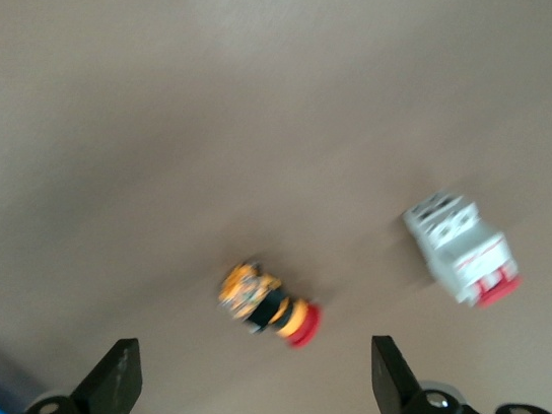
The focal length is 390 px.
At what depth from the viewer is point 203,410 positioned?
14.19 inches

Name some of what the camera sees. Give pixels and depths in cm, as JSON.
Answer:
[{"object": "table", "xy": [260, 88], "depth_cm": 26.7}, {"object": "orange button", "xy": [265, 304], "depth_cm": 29.5}]

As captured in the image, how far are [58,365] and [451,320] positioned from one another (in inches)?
13.68

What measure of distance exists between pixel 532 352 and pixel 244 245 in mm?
338

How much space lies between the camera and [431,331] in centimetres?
37.4

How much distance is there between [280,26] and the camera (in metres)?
0.255

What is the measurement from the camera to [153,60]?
249mm

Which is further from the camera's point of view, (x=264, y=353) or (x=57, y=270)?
(x=264, y=353)

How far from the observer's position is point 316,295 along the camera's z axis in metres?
0.335

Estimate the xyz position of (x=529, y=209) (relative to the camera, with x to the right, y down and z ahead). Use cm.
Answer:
(22.4, 0.2, 34.1)

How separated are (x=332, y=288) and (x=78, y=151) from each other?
0.221 meters

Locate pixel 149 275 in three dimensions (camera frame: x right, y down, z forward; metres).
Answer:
(-0.097, 0.052, 0.303)

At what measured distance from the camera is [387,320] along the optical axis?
0.359m

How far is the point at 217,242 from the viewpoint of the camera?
0.302 meters

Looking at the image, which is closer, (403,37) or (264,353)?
(403,37)

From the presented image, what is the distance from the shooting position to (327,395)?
0.380 meters

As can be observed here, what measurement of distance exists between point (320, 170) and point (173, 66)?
4.96 inches

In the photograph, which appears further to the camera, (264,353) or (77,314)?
(264,353)
